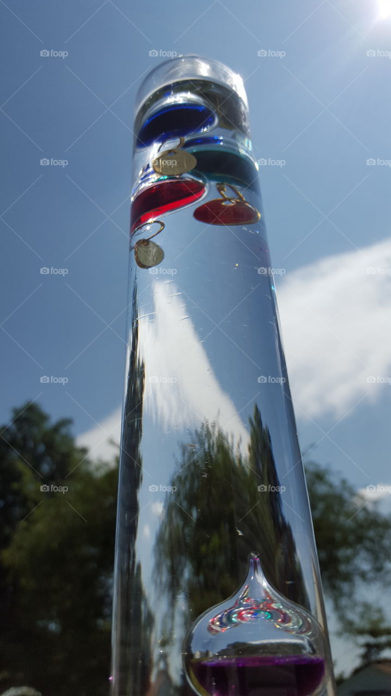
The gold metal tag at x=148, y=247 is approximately 1 centimetre in width.
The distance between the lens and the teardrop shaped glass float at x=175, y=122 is 23 centimetres.
